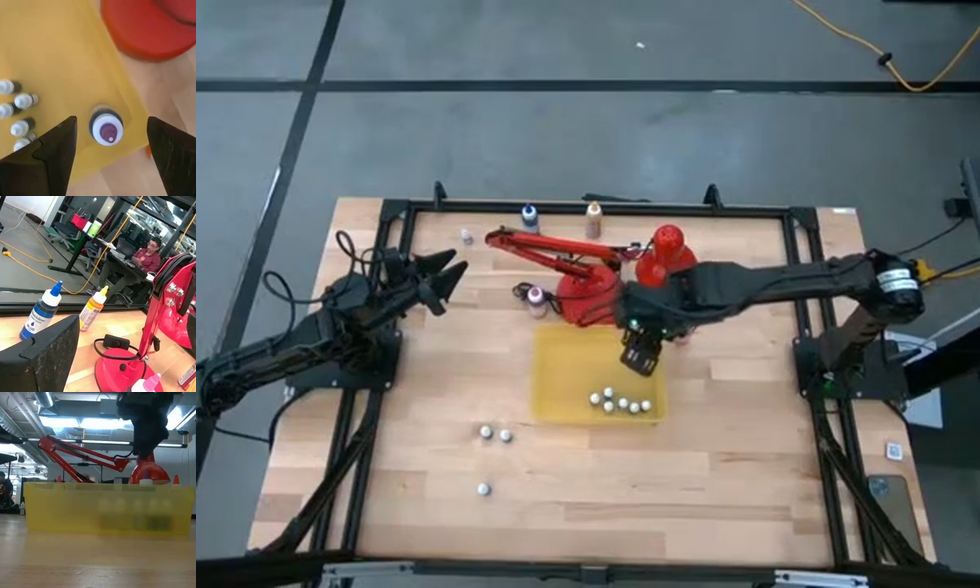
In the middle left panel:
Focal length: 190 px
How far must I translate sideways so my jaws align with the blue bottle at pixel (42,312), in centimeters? left by 12.2 centimeters
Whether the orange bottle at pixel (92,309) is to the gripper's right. no
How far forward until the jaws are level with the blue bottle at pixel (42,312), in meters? 0.167 meters
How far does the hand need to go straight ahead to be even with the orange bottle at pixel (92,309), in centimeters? 28.1 centimeters
